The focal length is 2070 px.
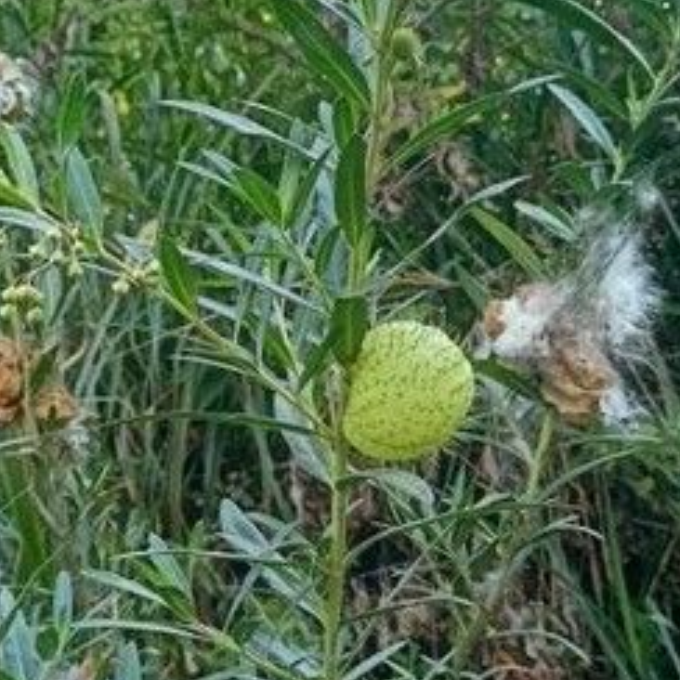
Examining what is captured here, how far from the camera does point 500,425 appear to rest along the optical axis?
1.34 metres

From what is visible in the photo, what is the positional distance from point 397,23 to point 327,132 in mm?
131

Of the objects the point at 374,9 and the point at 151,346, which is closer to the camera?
the point at 374,9

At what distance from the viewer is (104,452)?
1818mm

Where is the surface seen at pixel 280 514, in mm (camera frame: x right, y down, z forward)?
(-53, 154, 1834)

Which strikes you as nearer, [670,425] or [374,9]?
[374,9]

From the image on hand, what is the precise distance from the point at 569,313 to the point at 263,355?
0.58ft

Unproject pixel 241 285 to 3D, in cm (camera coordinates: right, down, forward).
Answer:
(-6, -3, 121)

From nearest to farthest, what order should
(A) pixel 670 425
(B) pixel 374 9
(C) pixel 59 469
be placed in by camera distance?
1. (B) pixel 374 9
2. (C) pixel 59 469
3. (A) pixel 670 425

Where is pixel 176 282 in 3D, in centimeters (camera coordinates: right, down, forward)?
(-9, -3, 109)

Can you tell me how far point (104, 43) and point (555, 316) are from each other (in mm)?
1126

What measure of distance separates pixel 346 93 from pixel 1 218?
22 cm

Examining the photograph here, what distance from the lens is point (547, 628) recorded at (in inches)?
67.3

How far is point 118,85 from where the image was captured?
2164mm

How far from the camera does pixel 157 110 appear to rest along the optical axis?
198cm

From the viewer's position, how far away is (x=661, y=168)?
1.86 metres

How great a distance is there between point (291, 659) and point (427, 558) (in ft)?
0.74

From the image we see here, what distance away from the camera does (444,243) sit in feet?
6.30

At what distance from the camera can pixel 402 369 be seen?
1020mm

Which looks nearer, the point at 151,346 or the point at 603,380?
the point at 603,380

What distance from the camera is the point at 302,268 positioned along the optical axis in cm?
109

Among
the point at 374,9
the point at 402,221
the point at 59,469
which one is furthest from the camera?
the point at 402,221

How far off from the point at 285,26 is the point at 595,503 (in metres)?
0.81
